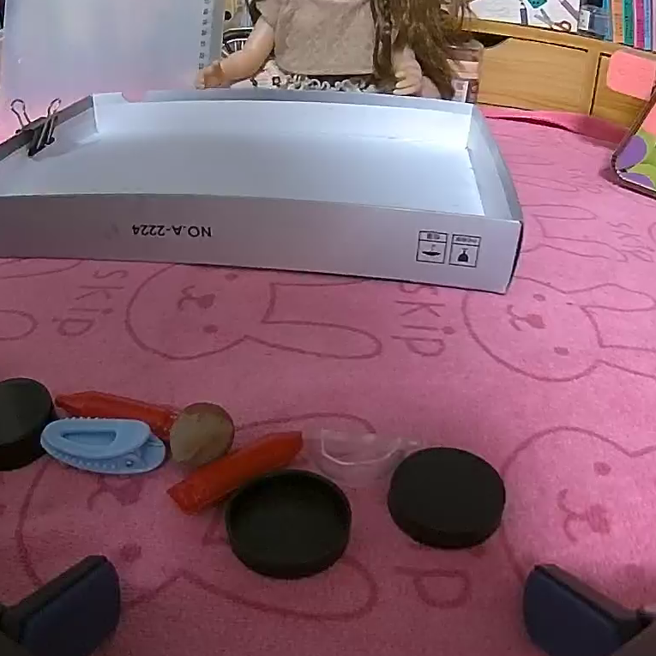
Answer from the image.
Prompt: If the image were rotated by 180 degrees, would the flat black disc lie to the right or left of the upturned black cap located at 288,524?
Response: left

Prompt: If the hand sits mid-frame, which side of it, left or right, has more room to spare because of the flat black disc?
Response: left

